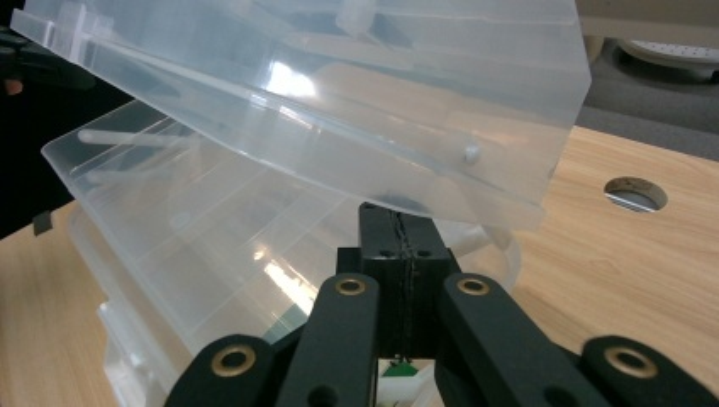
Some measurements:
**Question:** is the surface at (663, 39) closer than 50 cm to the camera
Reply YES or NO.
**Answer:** NO.

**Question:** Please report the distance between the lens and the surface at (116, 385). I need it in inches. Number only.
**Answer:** 9.5

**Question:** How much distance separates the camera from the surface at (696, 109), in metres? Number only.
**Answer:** 1.310

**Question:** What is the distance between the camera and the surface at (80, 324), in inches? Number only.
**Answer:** 13.7

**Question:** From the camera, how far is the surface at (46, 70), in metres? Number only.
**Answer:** 0.267

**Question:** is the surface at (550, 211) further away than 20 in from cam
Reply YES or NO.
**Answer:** NO.

